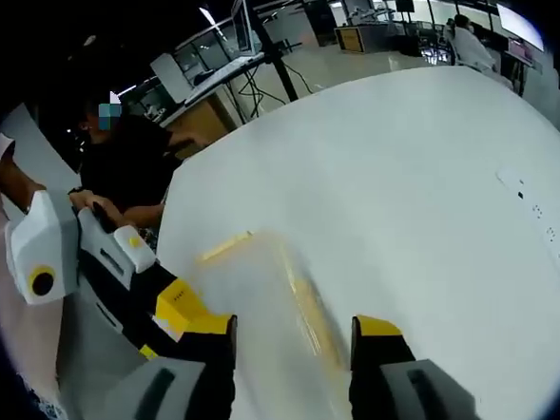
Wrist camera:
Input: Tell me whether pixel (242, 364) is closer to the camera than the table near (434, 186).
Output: yes
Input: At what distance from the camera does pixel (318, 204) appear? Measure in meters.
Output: Looks like 0.245 m.
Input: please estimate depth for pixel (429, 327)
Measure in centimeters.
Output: Close to 11.7 cm.
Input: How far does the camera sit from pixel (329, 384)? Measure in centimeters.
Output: Looks like 12.3 cm.
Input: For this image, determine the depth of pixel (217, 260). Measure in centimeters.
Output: Roughly 25.4 cm from the viewpoint.
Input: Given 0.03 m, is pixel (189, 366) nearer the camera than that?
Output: no
